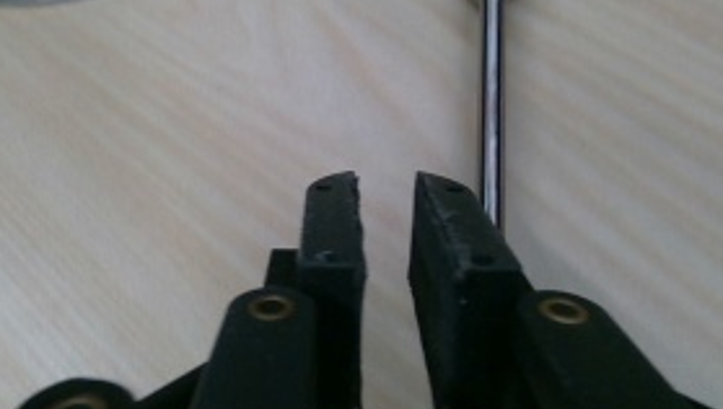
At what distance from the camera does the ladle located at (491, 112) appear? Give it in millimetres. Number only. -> 146
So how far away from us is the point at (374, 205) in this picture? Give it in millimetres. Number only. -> 148
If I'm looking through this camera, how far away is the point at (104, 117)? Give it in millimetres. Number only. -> 157
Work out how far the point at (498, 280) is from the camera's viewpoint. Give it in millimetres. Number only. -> 74
